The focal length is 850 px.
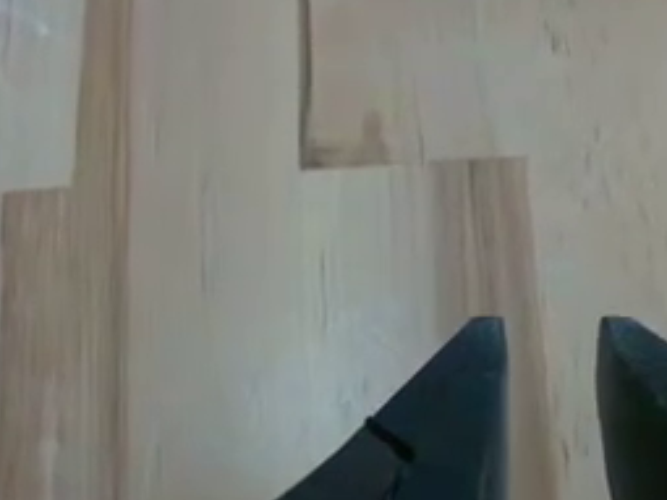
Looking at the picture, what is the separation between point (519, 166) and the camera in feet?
0.52

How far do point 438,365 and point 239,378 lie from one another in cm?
7.4

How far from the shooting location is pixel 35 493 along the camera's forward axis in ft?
0.52

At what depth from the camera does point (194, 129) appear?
17.2 centimetres

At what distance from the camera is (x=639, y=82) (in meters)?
0.16

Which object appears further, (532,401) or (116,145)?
(116,145)

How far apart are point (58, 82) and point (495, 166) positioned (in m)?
0.09

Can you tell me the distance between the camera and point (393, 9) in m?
0.17

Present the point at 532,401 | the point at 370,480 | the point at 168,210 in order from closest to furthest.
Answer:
the point at 370,480 → the point at 532,401 → the point at 168,210

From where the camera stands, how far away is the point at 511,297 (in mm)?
153

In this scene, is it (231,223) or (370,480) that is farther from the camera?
(231,223)

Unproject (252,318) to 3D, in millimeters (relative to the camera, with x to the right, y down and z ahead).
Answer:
(-14, 12, 161)

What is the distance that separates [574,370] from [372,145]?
57 millimetres

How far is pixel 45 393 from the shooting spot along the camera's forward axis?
16.4cm

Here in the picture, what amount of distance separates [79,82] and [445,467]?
13.5 centimetres

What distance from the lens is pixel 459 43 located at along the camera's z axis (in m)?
0.17

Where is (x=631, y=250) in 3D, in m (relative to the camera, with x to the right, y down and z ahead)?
(0.055, 0.000, 0.151)

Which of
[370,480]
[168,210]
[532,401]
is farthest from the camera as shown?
[168,210]

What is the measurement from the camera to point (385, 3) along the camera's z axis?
17.2cm

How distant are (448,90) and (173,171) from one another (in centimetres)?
5.5

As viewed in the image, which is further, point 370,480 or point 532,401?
point 532,401

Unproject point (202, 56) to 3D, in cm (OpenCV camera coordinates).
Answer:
(-2.5, -3.9, 17.5)

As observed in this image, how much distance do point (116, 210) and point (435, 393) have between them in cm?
10.3
